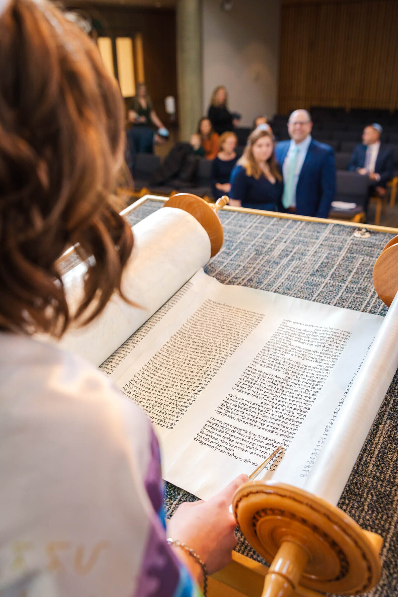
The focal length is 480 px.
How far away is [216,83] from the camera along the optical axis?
747 centimetres

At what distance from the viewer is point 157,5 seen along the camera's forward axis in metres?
8.20

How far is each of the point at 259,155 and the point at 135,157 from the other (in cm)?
265

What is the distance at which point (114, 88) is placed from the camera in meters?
0.31

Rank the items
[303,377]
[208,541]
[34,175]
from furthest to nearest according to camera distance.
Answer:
1. [303,377]
2. [208,541]
3. [34,175]

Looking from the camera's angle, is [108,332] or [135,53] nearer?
[108,332]

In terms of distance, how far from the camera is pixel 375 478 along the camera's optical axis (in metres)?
0.56

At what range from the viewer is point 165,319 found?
2.93ft

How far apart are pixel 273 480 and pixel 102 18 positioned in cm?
856

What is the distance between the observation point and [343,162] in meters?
4.98

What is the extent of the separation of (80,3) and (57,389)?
804 centimetres

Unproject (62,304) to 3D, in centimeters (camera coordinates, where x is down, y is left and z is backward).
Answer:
(0, 9, -30)

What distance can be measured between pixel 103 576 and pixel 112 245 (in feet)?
0.69

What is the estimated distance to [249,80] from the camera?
841 centimetres

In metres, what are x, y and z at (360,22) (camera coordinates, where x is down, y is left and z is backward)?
(-4.96, -2.89, -8.53)

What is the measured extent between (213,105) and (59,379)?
603 cm

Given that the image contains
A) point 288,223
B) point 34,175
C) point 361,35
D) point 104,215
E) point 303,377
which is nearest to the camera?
point 34,175

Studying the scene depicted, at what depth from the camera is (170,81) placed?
1005 cm

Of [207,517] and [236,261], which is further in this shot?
[236,261]

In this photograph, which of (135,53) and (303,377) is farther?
(135,53)

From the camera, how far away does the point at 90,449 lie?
28 centimetres

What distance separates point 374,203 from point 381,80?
15.0 ft

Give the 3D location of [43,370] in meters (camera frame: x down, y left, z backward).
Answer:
(0.04, 0.09, -0.28)
